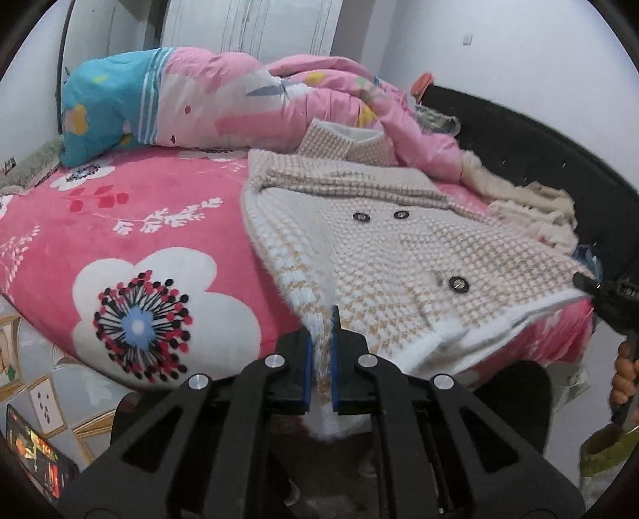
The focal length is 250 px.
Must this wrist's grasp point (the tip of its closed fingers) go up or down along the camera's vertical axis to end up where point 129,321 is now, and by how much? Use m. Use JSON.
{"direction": "down", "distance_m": 0.036}

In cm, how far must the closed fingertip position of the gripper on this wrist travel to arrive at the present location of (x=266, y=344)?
12.1

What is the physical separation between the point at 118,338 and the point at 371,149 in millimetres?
644

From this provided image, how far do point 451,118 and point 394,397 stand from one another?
4.706 ft

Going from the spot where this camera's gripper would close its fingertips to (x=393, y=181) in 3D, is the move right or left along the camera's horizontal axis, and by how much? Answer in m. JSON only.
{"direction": "right", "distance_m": 0.155}

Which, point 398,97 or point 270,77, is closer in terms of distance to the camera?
point 270,77

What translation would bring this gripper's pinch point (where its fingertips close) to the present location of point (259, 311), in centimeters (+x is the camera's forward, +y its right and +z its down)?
(11.3, -6.4, 2.4)

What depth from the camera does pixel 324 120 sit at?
22.64 inches

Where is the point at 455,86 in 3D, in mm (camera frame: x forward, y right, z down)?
(1134, 872, -1086)

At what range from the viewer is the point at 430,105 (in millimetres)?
1345

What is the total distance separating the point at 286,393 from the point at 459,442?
5.3cm

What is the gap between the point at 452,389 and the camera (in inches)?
2.37

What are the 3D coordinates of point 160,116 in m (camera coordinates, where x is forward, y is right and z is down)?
(0.473, -0.427, -0.368)

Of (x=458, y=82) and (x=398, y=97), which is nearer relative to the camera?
(x=398, y=97)

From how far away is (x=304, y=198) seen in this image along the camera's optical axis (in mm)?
402

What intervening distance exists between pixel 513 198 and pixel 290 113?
2.316 feet

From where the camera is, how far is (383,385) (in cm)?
6.7

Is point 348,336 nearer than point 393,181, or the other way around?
point 348,336

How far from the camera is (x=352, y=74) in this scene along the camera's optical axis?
1.973 ft

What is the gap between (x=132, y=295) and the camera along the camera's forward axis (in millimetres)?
210

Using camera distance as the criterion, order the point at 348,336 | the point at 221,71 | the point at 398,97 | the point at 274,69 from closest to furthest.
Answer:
the point at 348,336, the point at 221,71, the point at 274,69, the point at 398,97

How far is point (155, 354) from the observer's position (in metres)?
0.20

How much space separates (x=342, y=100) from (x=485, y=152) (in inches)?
33.14

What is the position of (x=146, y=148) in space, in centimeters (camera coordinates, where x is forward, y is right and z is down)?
(56.1, -53.7, -32.6)

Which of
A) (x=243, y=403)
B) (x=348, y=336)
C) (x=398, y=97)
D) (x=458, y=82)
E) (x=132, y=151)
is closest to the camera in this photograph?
(x=243, y=403)

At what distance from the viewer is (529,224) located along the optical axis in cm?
50.1

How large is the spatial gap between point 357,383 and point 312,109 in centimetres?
64.0
